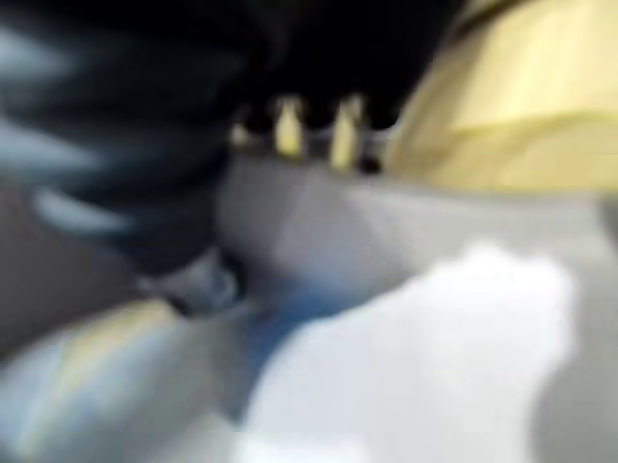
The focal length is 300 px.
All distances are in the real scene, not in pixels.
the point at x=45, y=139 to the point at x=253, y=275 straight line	3 inches
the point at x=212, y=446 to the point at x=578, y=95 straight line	6 inches
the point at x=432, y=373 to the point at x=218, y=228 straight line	3 inches
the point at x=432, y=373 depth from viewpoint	3 inches
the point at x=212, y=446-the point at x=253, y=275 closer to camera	The point at x=212, y=446
